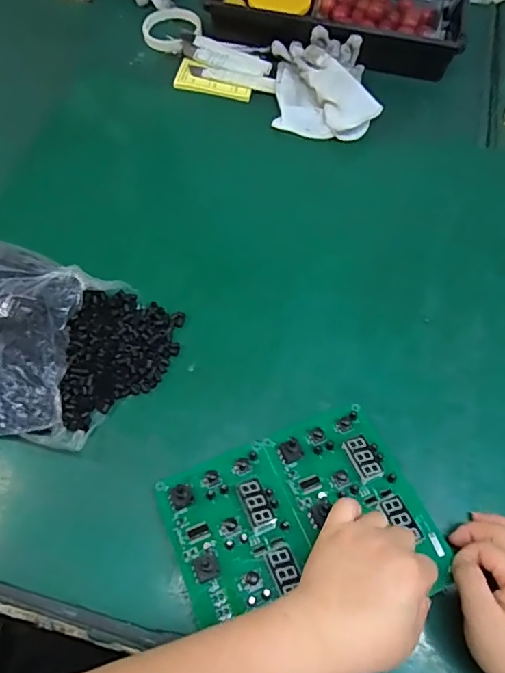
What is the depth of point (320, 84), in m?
0.655
